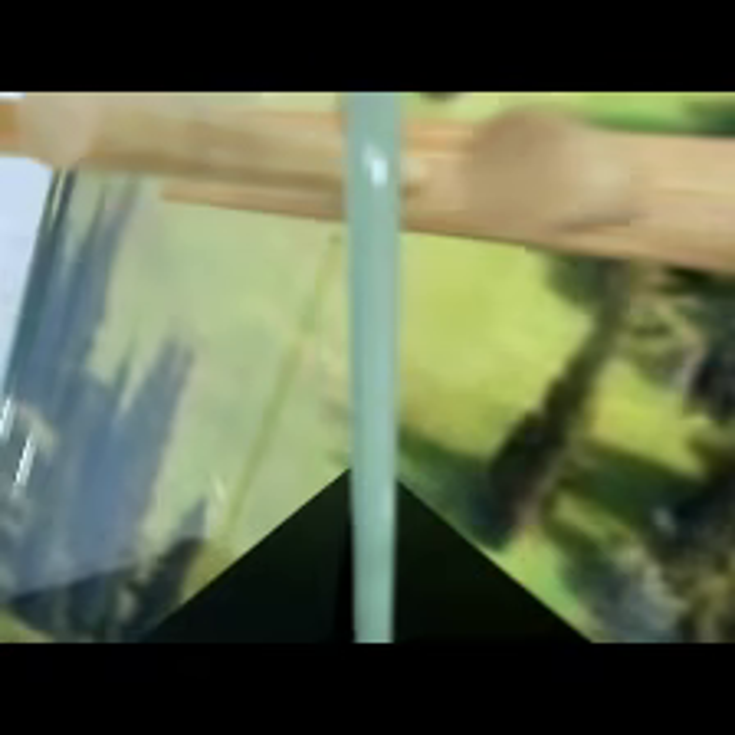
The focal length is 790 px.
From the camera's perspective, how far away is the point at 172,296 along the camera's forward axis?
20.5cm

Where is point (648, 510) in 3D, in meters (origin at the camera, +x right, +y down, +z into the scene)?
(0.062, 0.027, 0.160)

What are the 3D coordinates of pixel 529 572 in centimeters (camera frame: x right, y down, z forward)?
(4.1, 4.2, 17.3)

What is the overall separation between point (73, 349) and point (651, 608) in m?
0.162

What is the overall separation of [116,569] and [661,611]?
147 millimetres

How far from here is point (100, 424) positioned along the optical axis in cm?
22.3

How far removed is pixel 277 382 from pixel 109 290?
0.057 metres

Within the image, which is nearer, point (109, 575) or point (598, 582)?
point (598, 582)

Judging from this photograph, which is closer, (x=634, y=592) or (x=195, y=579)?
(x=634, y=592)

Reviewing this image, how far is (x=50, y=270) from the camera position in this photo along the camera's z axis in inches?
8.74

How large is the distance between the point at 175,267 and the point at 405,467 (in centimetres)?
7.9

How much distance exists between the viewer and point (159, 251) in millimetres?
205

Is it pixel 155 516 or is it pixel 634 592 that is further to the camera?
pixel 155 516

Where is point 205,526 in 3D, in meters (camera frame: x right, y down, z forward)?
(-0.037, 0.039, 0.212)

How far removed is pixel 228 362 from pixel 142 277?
34 mm

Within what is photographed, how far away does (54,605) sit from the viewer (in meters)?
0.242

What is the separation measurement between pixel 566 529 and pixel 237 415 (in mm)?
85

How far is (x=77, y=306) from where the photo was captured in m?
0.220

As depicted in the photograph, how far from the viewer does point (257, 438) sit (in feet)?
0.657

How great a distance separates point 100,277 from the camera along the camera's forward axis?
215 millimetres

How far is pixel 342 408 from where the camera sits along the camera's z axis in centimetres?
18.9
